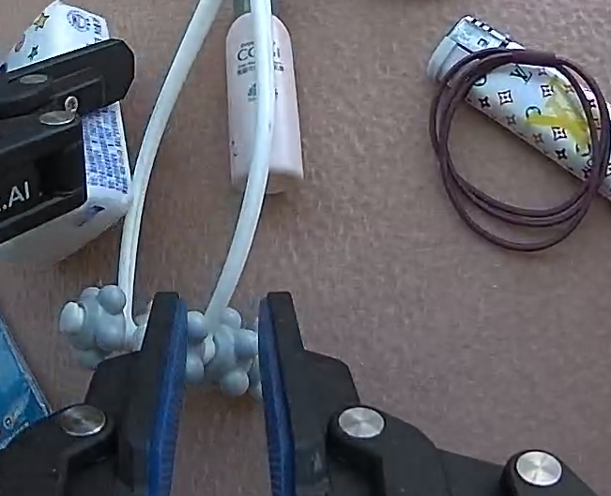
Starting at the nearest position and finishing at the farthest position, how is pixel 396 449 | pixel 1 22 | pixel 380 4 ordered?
1. pixel 396 449
2. pixel 380 4
3. pixel 1 22

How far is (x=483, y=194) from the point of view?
15.6 cm

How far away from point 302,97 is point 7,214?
109 mm

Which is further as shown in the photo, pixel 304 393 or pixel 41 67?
pixel 41 67

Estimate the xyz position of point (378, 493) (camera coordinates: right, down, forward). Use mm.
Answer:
(11, 33, 73)

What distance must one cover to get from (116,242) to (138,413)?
113 mm

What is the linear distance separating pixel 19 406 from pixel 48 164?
0.120 metres

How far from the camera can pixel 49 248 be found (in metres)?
0.167

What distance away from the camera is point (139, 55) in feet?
0.648

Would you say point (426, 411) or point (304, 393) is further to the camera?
point (426, 411)

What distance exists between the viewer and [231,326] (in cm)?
16.1

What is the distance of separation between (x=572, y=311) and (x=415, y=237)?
0.049 metres

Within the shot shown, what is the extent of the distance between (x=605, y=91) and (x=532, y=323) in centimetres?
7.1

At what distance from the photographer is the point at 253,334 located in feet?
0.536

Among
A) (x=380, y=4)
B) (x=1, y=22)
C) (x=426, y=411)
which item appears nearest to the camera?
(x=426, y=411)

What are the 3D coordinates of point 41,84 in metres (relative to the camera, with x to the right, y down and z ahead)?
(-0.054, -0.033, 0.107)

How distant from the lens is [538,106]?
0.484 ft

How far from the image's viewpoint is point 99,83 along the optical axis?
0.129m

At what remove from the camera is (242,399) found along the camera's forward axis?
0.541 feet

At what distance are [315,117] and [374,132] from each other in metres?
0.019

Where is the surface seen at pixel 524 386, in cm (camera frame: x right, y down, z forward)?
(5.9, 3.8, 14.6)

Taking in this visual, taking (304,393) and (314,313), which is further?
(314,313)

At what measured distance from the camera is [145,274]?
18.0cm
